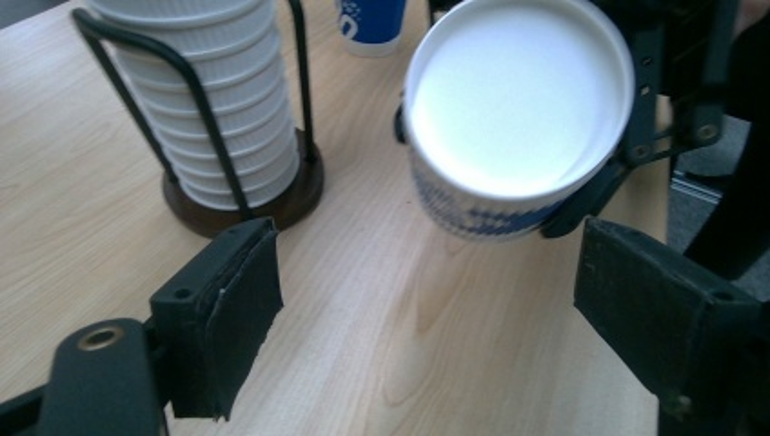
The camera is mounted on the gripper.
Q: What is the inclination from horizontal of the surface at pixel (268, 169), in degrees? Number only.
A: 90
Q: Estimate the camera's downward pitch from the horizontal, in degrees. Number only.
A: 53
